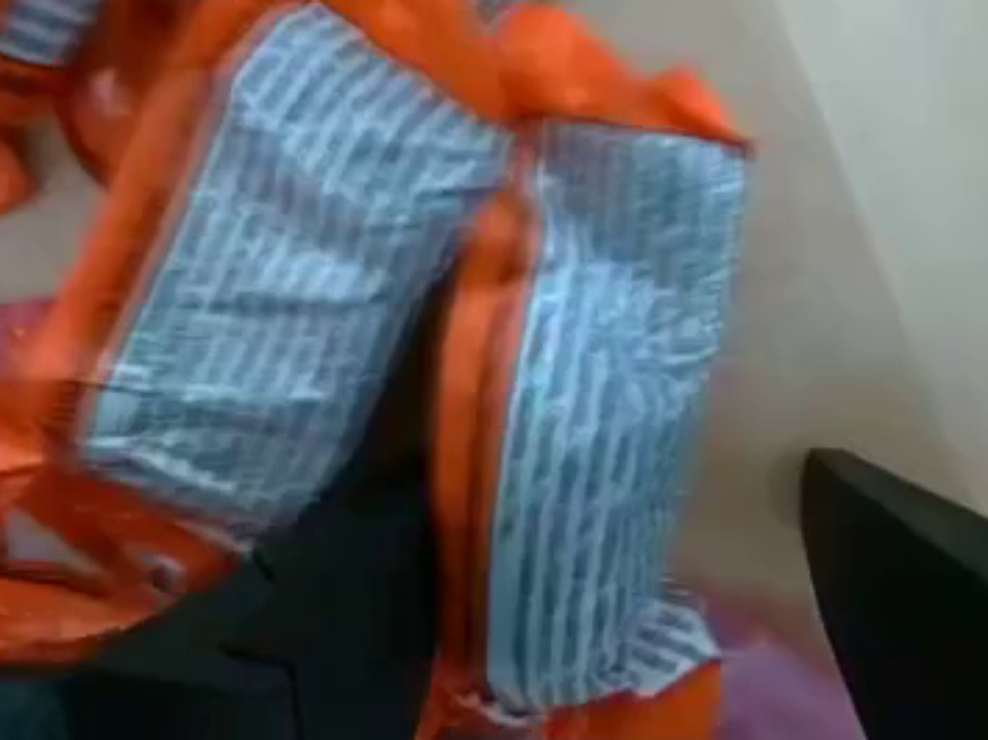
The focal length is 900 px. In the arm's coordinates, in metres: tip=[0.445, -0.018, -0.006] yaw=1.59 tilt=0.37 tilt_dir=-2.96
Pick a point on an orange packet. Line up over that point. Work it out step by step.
Orange packet: pixel (544, 340)
Where the gripper would land: (636, 473)
Offset right in the picture ≈ -0.010 m
Offset up in the picture ≈ 0.017 m
Picture right, in the arm's axes = (cos(yaw), sin(yaw)) = (cos(1.59), sin(1.59)) = (-0.019, 1.000)
Picture up, in the arm's axes = (-sin(yaw), cos(yaw)) = (-1.000, -0.019)
Move = offset right × picture right + offset up × picture up = -0.010 × (-0.019, 1.000) + 0.017 × (-1.000, -0.019) = (-0.017, -0.010) m
Target = tip + move = (0.445, -0.018) + (-0.017, -0.010) = (0.428, -0.028) m
Distance to move = √((-0.017)² + (-0.010)²) = 0.01972 m
Lined up before the move (within 0.02 m)? 0.01972 < 0.02, so yes
